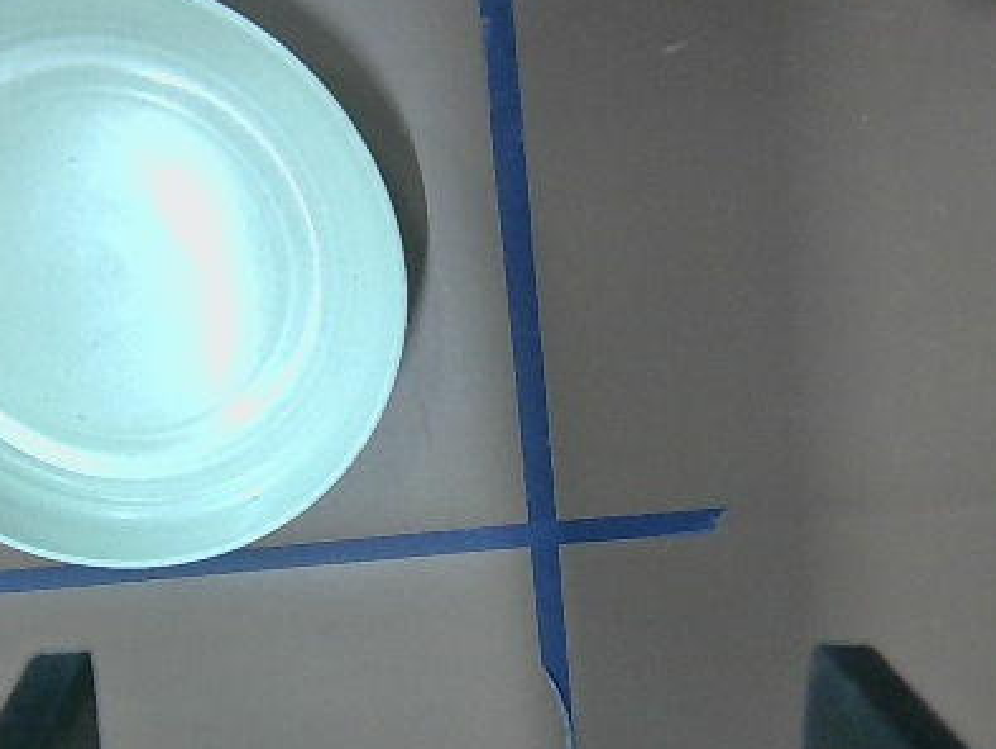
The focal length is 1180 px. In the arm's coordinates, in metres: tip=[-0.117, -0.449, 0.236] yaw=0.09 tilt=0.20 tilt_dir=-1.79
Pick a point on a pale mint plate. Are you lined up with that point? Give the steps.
Pale mint plate: at (94, 254)
Spot straight below the gripper: (459, 220)
Error right in the image ~ -0.117 m
Error up in the image ~ -0.008 m
Image right, in the arm's axes = (cos(yaw), sin(yaw)) = (cos(0.09), sin(0.09)) = (0.996, 0.090)
Image up, in the arm's axes = (-sin(yaw), cos(yaw)) = (-0.090, 0.996)
Move = error right * image right + error up * image up = -0.117 * (0.996, 0.090) + (-0.008) * (-0.090, 0.996) = (-0.116, -0.018) m
New position = tip + move = (-0.117, -0.449) + (-0.116, -0.018) = (-0.233, -0.467) m
Distance to move = sqrt((-0.116)**2 + (-0.018)**2) = 0.117 m
Lined up (within 0.02 m)? 0.117 >= 0.02, so no
